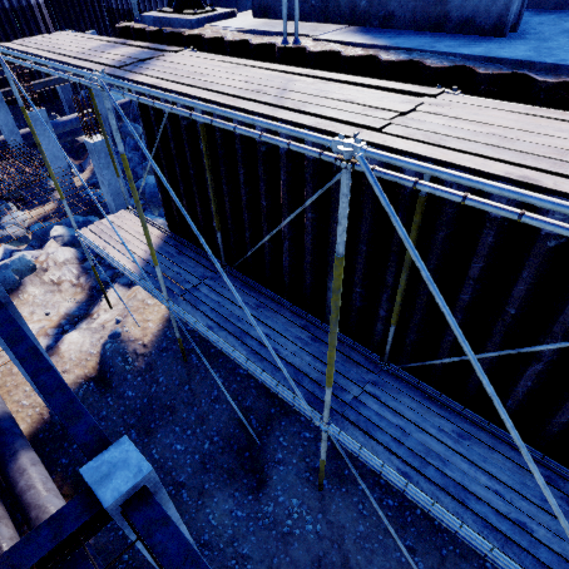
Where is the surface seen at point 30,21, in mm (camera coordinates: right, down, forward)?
(-15959, -16278, 25512)

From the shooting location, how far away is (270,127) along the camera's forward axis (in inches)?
143

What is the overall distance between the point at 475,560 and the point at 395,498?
1422mm

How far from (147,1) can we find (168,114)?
50.1ft

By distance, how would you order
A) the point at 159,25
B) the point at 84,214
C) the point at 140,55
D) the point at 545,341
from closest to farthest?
1. the point at 545,341
2. the point at 140,55
3. the point at 159,25
4. the point at 84,214

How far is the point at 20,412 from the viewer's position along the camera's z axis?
29.8 ft

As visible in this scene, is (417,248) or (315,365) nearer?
(417,248)

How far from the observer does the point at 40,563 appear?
154 inches

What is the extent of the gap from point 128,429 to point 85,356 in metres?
2.61

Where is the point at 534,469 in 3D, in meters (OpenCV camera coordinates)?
(2.07, 1.55, 3.35)

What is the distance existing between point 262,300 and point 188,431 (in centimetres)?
334

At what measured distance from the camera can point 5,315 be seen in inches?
255

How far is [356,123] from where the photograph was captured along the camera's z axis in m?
3.37

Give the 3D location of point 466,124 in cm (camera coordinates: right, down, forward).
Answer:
(138, -121, 329)

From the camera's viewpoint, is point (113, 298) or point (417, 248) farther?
point (113, 298)

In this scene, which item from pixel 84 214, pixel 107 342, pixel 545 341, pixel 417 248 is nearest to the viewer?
pixel 545 341

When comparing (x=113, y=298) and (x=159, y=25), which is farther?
(x=113, y=298)

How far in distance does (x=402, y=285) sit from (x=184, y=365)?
5.55 m

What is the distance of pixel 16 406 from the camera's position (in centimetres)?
919

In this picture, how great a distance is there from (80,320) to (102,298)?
89 cm

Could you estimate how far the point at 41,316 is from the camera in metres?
11.8

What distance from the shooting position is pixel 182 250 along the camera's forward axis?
9.20 meters

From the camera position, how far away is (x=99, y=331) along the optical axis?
10.7 metres
